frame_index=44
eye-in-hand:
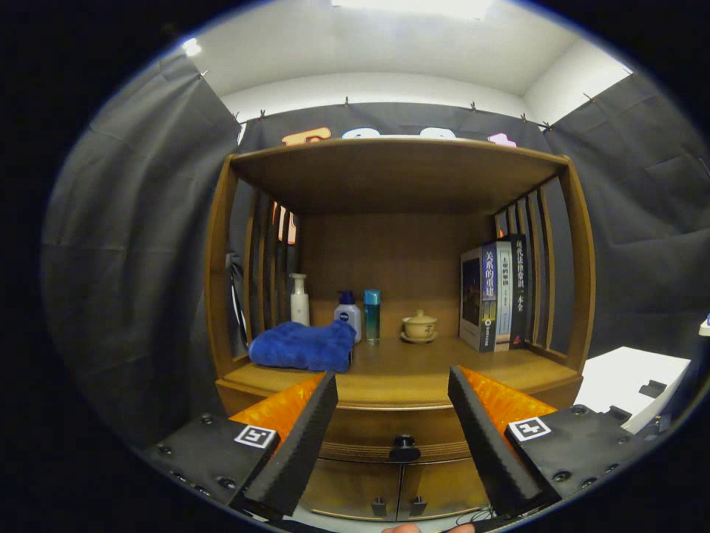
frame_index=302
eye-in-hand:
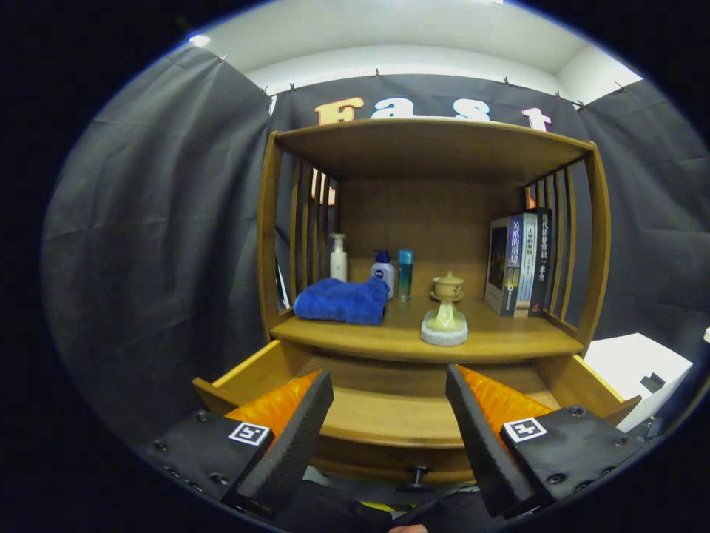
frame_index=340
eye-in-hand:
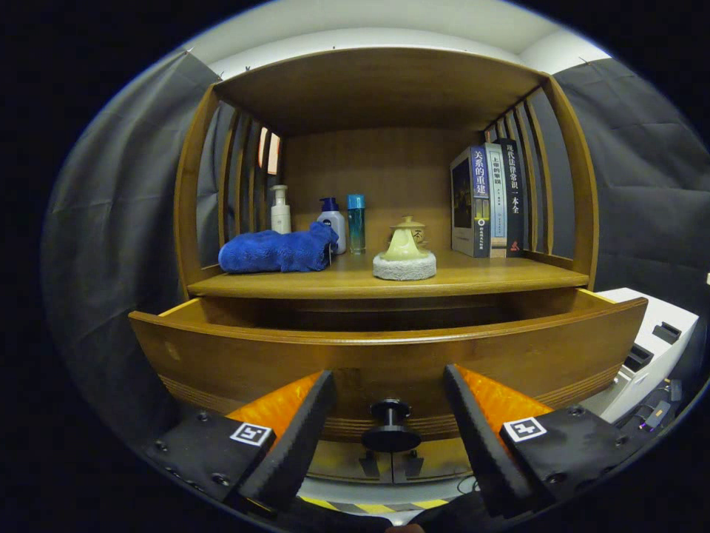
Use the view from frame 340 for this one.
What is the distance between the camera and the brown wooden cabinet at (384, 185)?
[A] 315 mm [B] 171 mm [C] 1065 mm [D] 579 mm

D

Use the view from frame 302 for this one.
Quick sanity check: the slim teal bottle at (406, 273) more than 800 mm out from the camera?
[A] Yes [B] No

B

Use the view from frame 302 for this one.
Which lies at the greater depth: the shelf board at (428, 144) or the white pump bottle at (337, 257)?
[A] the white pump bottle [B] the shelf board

A

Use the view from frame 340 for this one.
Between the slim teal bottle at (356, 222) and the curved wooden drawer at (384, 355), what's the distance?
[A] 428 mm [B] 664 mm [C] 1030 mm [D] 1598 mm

A

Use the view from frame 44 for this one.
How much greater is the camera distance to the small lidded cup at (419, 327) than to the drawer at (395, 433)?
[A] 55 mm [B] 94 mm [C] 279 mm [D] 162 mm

C

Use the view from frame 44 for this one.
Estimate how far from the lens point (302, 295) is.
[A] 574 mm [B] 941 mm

A

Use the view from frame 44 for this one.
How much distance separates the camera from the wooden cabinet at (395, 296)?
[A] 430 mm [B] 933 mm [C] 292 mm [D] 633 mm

D

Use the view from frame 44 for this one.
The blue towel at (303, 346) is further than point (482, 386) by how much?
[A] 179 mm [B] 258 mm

B

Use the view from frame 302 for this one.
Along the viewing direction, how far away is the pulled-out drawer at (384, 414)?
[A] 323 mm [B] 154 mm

A

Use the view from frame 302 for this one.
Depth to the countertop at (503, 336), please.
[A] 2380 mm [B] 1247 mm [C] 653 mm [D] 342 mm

D

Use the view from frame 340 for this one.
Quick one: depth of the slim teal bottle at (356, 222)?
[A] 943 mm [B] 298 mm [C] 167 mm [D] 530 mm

D

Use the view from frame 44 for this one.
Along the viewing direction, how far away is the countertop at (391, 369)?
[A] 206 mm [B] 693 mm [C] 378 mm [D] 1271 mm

C

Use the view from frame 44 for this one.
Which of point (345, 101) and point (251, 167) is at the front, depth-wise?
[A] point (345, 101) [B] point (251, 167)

B

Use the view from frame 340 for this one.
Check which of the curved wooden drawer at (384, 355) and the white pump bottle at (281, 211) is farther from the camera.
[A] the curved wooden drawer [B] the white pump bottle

B

